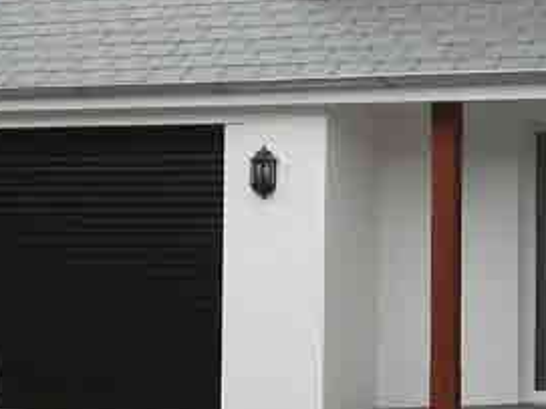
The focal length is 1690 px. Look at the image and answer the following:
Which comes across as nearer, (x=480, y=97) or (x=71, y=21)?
(x=480, y=97)

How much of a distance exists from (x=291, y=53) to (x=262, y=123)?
2.06 ft

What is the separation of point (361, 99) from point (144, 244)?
2465 millimetres

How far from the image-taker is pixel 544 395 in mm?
14374

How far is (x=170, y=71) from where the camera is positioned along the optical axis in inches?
557

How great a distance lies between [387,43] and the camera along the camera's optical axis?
13.9 m

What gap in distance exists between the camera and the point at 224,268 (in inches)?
555

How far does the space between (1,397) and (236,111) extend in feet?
11.2

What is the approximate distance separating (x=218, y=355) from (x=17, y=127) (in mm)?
2754

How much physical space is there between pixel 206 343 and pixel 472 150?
2803 mm

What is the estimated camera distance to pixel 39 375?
49.3 ft

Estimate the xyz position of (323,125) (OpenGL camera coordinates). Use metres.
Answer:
(0.41, 0.64, -13.73)

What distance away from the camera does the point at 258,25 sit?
14668 millimetres

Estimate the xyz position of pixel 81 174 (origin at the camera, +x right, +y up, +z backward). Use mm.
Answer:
(-1666, 265, -14889)

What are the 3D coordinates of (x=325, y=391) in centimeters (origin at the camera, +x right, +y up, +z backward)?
(42, -151, -1371)

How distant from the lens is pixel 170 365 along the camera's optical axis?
1449cm

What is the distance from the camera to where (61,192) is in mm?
14968

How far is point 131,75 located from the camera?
14.2 m

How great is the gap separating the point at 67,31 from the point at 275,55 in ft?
7.66
